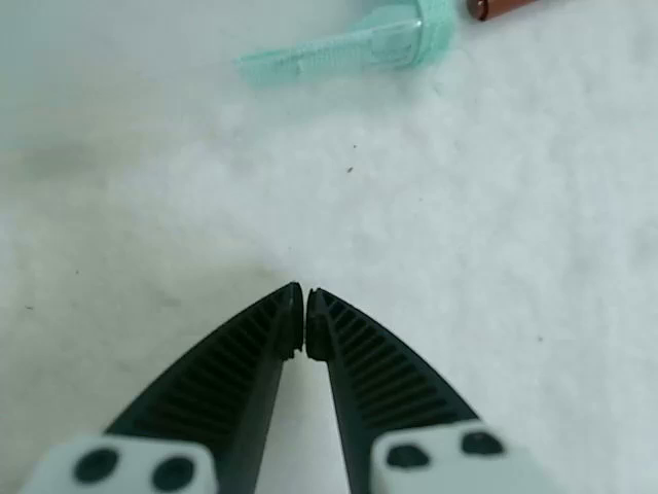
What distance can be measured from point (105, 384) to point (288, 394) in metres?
0.058

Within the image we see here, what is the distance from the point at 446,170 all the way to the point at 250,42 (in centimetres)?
8.4

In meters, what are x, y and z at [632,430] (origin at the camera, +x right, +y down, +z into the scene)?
(0.096, 0.060, 0.152)

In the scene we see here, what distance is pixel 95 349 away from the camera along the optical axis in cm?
15.0

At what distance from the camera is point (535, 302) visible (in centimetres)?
15.8

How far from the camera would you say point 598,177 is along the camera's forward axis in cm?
16.3

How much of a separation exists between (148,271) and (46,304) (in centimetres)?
3.4

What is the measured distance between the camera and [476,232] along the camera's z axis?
6.31 inches

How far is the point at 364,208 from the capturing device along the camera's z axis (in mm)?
160

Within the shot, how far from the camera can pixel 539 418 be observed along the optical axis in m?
0.152

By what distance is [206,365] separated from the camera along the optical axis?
100 mm

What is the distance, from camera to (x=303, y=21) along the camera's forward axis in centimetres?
16.8

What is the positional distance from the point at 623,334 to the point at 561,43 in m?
0.105

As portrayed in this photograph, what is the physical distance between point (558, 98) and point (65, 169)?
17.5 centimetres

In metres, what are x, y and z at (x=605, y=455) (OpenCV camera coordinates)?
(0.086, 0.067, 0.151)

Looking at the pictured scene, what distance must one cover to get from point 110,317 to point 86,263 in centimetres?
2.0

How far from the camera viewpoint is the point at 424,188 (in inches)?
6.37

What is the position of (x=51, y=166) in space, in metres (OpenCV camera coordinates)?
(-0.099, -0.028, 0.159)
